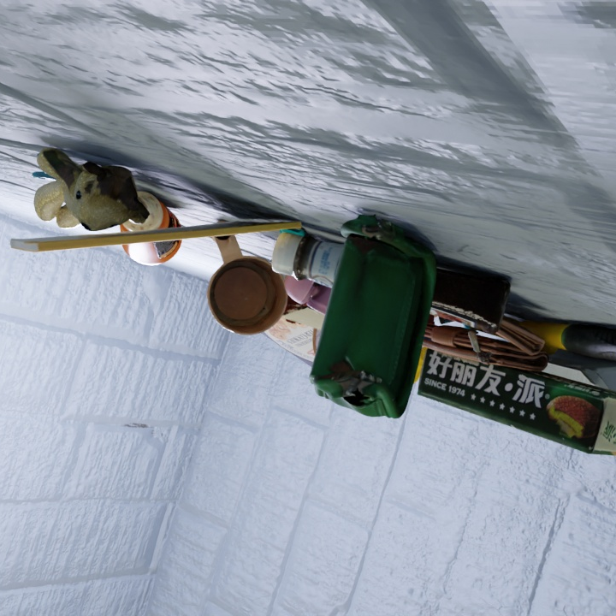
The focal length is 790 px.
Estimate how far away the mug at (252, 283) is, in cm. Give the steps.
Edge pixels: (232, 231), (232, 331)
Real span ≈ 11.0 cm
Apparent span = 331 - 231 = 100 px
Depth = focal length * real span / apparent span = 790 * 11.0 / 100 = 86.9 cm
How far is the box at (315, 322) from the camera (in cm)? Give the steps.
Edge pixels: (287, 306), (434, 324)
Real span ≈ 16.9 cm
Apparent span = sqrt((434 - 287)^2 + (324 - 306)^2) = 148 px
Depth = focal length * real span / apparent span = 790 * 16.9 / 148 = 90.2 cm
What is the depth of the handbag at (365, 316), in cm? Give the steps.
Edge pixels: (396, 226), (356, 410)
Real span ≈ 13.0 cm
Apparent span = sqrt((396 - 356)^2 + (410 - 226)^2) = 188 px
Depth = focal length * real span / apparent span = 790 * 13.0 / 188 = 54.6 cm
